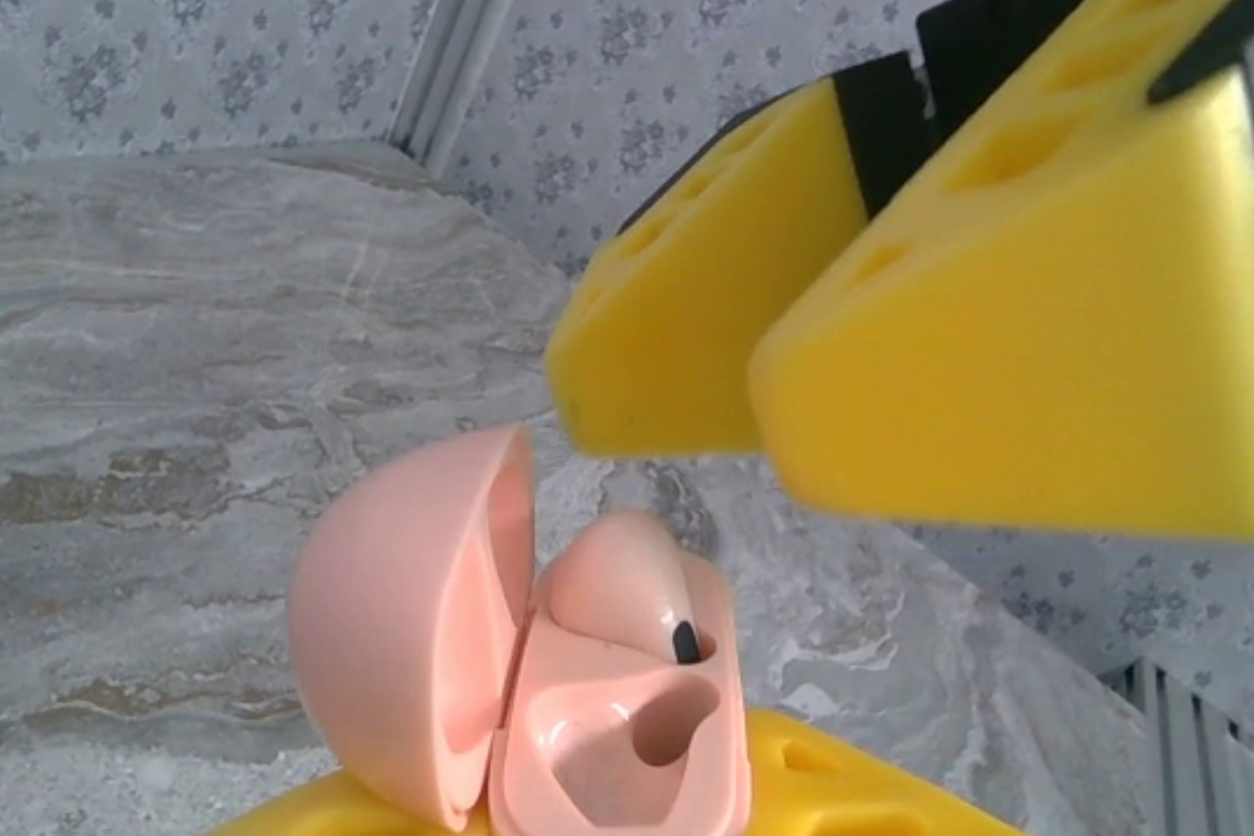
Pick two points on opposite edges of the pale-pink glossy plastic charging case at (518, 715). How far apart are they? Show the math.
Actual span ≈ 3.5 cm
Endpoints: (320, 733), (741, 696)
Apparent span = √((741 - 320)² + (733 - 696)²) = 423 px
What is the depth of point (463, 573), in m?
0.07
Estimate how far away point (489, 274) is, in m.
0.66
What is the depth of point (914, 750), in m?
0.47
